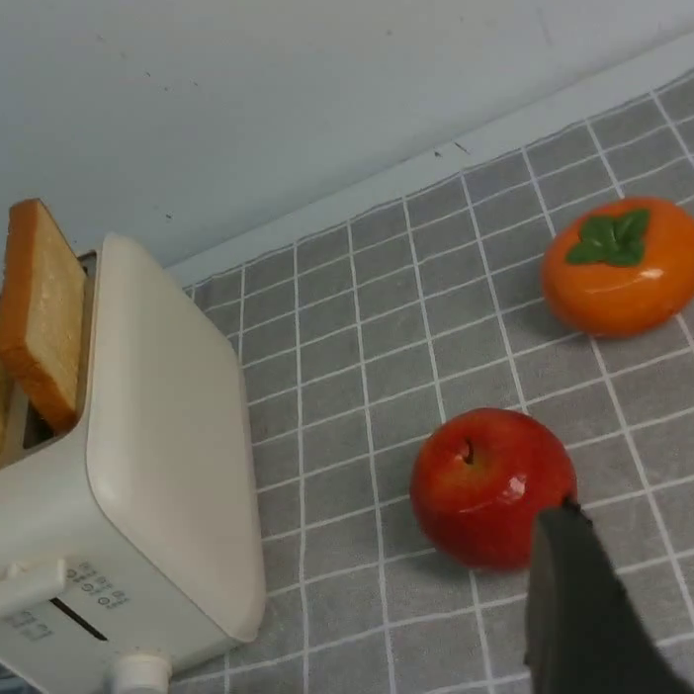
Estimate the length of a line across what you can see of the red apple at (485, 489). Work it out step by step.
Actual size ≈ 7.6 cm
Endpoints: (442, 550), (535, 421)
Apparent size = √((535 - 442)² + (550 - 421)²) = 159 px
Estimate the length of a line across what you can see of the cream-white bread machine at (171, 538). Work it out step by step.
Actual size ≈ 16.7 cm
Endpoints: (11, 410), (262, 611)
Apparent size = √((262 - 11)² + (611 - 410)²) = 322 px
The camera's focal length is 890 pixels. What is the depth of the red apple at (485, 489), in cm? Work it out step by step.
Depth = focal length × actual size / apparent size = 890 × 7.6 / 159 = 42.5 cm
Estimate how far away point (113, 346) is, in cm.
45.2
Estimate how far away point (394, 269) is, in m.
0.651
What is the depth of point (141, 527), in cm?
40.8
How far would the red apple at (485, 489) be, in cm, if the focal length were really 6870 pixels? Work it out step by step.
Depth = focal length × actual size / apparent size = 6870 × 7.6 / 159 = 328.4 cm
